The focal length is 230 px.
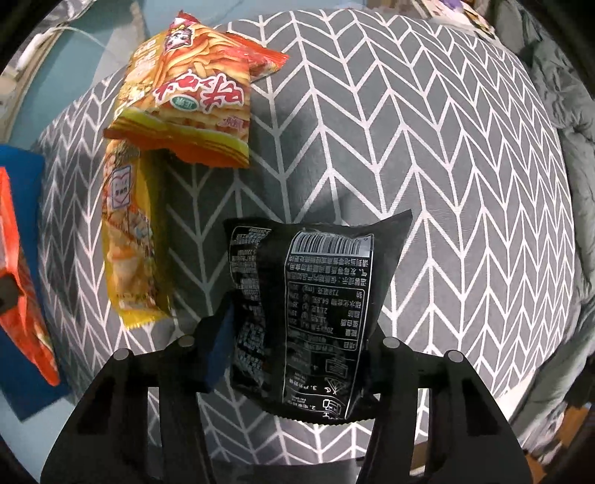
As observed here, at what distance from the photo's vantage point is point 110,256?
0.102 metres

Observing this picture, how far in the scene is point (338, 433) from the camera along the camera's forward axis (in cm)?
12.6

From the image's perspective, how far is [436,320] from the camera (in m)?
0.122

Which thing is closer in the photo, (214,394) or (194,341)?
(194,341)

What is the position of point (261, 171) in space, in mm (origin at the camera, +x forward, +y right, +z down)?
(127, -15, -41)

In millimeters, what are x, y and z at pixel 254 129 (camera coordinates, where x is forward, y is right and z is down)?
(127, -20, -69)

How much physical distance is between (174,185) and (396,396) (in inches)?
6.07

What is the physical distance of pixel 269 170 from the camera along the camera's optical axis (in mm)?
127

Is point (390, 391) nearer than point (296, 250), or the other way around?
point (390, 391)

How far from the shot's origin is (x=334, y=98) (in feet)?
0.408

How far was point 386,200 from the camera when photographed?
123 millimetres

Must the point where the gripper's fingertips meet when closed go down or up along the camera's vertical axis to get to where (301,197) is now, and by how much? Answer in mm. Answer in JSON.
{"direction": "up", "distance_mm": 62}

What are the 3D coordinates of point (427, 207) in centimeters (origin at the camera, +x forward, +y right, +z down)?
(12.2, 8.6, -2.2)

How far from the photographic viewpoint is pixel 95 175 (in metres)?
0.135

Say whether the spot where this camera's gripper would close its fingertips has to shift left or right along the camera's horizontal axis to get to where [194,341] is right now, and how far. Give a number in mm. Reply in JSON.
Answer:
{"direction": "left", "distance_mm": 36}

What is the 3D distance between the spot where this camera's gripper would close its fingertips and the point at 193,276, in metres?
0.060

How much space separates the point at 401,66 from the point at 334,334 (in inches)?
7.34

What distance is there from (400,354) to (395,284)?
0.203 ft

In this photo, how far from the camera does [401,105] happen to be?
0.122 metres

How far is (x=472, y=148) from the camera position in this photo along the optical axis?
0.388 feet

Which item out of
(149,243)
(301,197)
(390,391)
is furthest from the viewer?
(301,197)

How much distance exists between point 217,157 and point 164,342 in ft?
0.412

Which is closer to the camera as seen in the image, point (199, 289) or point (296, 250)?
point (296, 250)

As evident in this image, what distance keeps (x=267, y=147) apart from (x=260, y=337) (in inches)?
4.04

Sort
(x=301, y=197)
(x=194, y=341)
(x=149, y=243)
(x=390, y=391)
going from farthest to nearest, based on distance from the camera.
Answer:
(x=301, y=197) → (x=149, y=243) → (x=194, y=341) → (x=390, y=391)

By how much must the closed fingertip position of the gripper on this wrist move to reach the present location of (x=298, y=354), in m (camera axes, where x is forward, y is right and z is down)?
(-0.046, 0.003, 0.008)

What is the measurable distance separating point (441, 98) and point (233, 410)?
27.9cm
